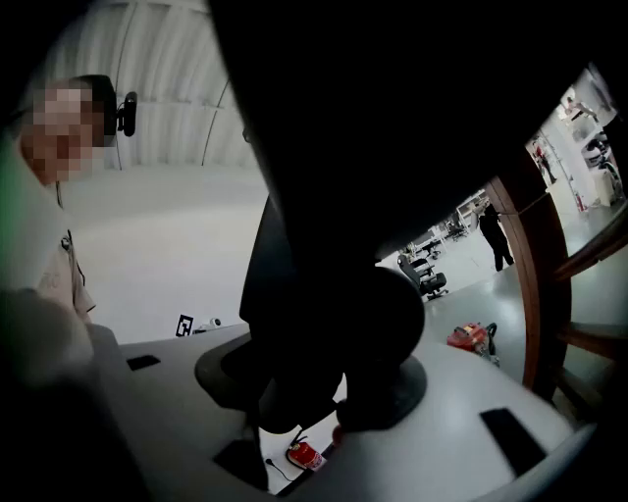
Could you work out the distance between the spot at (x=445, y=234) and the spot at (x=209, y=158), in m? 6.670
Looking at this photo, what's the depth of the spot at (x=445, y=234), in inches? 172.7
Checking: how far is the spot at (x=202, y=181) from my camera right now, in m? 1.031
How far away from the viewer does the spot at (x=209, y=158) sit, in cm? 108.1
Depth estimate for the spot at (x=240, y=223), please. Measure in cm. 109.7
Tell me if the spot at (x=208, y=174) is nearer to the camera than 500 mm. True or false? False
